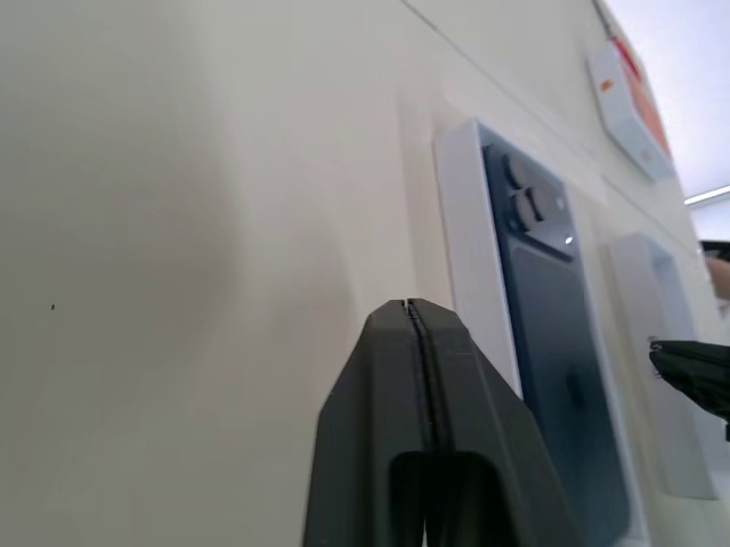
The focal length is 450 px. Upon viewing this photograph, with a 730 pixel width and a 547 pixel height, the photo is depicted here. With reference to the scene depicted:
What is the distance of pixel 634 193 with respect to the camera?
0.467 m

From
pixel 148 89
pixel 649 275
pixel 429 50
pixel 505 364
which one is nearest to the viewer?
pixel 148 89

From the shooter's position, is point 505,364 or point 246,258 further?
point 505,364

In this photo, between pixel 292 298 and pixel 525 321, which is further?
pixel 525 321

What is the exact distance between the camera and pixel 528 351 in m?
0.163

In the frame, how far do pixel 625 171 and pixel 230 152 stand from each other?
0.472 metres

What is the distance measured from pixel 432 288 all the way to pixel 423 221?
2.7 cm

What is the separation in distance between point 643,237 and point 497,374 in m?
0.328

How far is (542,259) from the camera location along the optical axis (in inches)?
7.55

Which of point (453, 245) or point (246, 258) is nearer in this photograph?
point (246, 258)

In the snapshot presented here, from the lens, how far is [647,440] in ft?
0.945

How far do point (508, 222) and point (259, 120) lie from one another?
10.5 centimetres

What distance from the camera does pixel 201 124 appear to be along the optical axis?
11.1cm

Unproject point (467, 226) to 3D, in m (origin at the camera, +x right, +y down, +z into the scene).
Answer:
(0.039, -0.019, 0.173)

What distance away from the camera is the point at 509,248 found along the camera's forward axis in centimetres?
17.4

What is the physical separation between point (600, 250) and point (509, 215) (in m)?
0.190

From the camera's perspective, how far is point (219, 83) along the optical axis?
11.8 cm

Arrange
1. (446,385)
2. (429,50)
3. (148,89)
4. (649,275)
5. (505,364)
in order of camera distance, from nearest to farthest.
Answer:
(446,385) < (148,89) < (505,364) < (429,50) < (649,275)

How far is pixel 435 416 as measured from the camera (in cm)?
6.0

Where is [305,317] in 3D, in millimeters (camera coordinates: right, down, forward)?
(-15, 11, 115)

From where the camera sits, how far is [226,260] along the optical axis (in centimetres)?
10.5

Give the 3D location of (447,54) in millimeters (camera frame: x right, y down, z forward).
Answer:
(43, -115, 229)

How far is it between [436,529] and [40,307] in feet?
0.246
